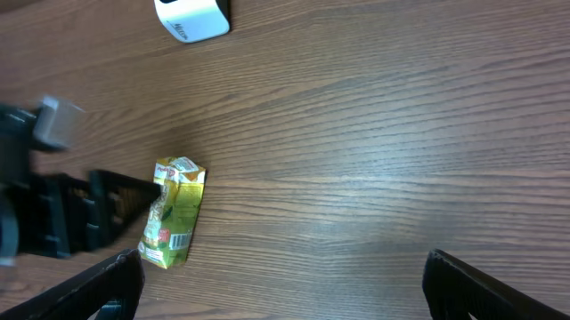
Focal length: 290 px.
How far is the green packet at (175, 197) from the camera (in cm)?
35.4
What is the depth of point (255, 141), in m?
0.380
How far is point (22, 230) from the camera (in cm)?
21.3
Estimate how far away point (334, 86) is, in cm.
35.6
